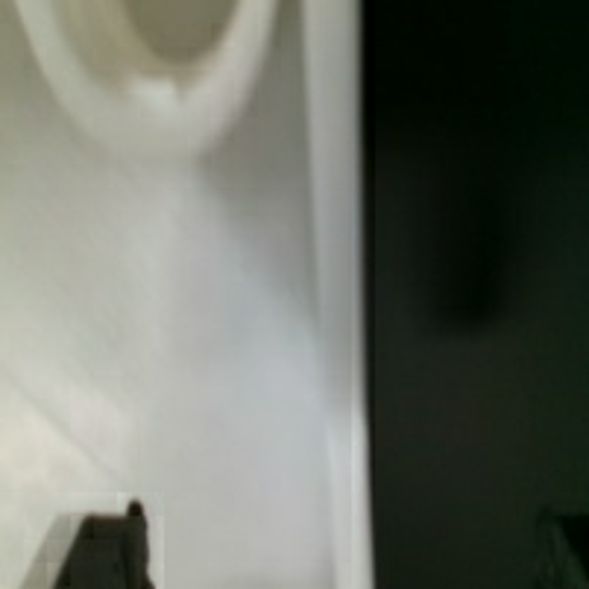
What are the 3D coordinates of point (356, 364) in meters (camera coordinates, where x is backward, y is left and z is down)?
(-0.103, -0.014, 0.009)

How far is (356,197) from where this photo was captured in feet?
0.307

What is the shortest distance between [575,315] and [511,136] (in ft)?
0.097

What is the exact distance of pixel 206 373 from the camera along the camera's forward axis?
102 millimetres

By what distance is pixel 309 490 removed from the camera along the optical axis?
0.362ft

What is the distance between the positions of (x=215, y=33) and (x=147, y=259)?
2.9cm

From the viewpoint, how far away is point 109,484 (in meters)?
0.109

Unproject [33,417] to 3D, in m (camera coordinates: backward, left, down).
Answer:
(-0.105, 0.058, 0.015)

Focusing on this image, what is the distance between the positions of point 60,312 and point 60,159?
1.9 cm

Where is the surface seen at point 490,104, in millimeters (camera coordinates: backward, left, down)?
(-90, -38, -21)

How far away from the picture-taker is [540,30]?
0.087 meters

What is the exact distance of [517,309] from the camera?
0.100 m

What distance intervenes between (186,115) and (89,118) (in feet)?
0.045

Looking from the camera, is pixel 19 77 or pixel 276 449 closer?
pixel 19 77

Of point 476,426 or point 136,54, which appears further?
point 476,426

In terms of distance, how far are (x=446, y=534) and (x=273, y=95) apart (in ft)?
0.242

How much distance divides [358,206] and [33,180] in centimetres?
6.4

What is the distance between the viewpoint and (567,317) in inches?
3.97

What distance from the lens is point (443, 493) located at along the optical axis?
111 mm

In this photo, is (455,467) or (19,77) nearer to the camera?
(19,77)

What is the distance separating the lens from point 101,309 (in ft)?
0.324
